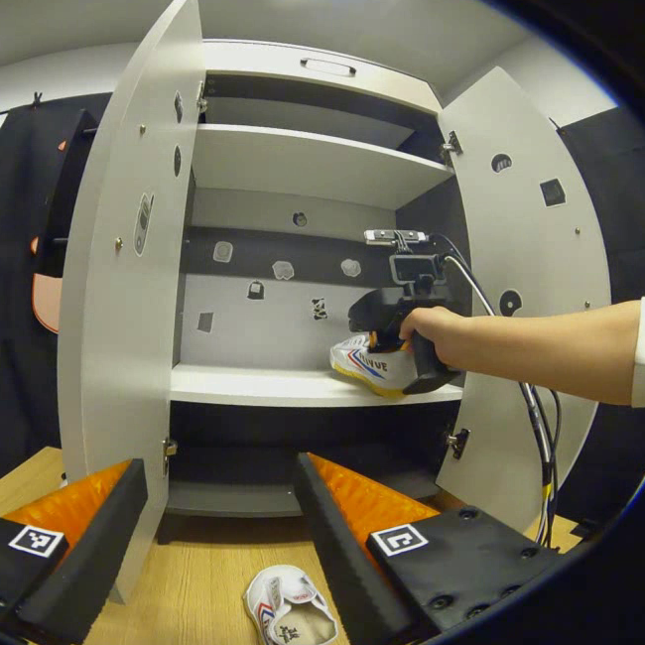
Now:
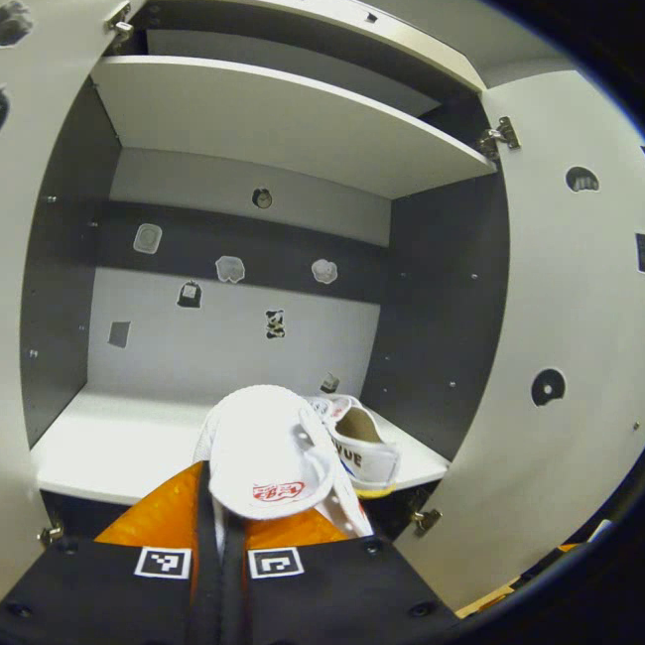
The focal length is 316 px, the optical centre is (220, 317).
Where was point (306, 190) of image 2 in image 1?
[329, 210]
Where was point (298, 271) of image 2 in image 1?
[331, 269]
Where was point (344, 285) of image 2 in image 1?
[366, 276]
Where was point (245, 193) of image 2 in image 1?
[288, 217]
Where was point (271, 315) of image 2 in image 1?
[316, 302]
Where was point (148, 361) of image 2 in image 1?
[227, 341]
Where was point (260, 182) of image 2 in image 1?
[297, 207]
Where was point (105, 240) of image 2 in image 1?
[192, 255]
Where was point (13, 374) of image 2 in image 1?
[173, 304]
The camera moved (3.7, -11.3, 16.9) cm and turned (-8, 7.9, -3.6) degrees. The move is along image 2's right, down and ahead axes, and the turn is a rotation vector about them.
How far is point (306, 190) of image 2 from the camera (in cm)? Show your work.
Same point in image 1: (329, 210)
Lens distortion: too large to triangulate
Depth by eye ~ 44.7 cm
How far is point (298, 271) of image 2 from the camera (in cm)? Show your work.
Same point in image 1: (331, 269)
Lens distortion: too large to triangulate
Depth by eye ~ 48.1 cm
